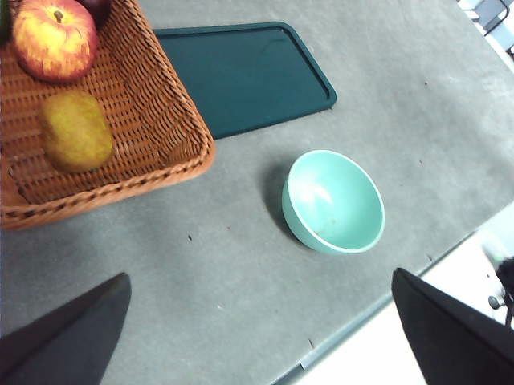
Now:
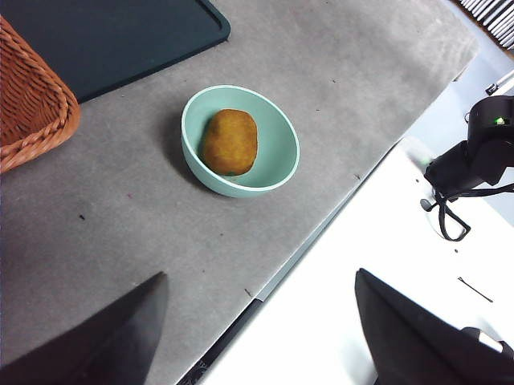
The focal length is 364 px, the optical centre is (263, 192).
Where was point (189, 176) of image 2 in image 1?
[279, 221]
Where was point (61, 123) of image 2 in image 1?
[200, 160]
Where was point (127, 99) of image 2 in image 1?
[242, 144]
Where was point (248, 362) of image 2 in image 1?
out of view
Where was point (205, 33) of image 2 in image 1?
[314, 99]
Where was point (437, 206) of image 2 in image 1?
[504, 307]
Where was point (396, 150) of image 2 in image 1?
[471, 240]
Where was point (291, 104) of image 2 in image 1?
[378, 176]
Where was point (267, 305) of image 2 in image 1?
[327, 360]
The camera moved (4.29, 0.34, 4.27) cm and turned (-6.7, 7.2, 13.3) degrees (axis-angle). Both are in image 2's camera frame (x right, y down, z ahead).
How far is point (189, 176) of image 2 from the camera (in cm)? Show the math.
Same point in image 1: (279, 221)
Lens distortion: small
With the camera's turn undone = (279, 221) rotated by (6.7, -7.2, -13.3) degrees = (235, 180)
Disparity in x = 235 - 189 = 46 px
Pixels from centre = 235 - 263 = -28 px
Depth = (focal length · move right - pixels from centre · move ahead) / disparity = (364 · 4.29 - (-28) · 4.27) / 46 = (1561.56 - (-119.56)) / 46 = 1681.12 / 46 = 36.5 cm
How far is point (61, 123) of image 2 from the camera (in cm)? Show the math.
Same point in image 1: (200, 160)
Lens distortion: small
With the camera's turn undone = (200, 160) rotated by (6.7, -7.2, -13.3) degrees = (139, 137)
Disparity in x = 139 - 61 = 78 px
Pixels from centre = 139 - 263 = -124 px
Depth = (focal length · move right - pixels from centre · move ahead) / disparity = (364 · 4.29 - (-124) · 4.27) / 78 = (1561.56 - (-529.48)) / 78 = 2091.04 / 78 = 26.8 cm
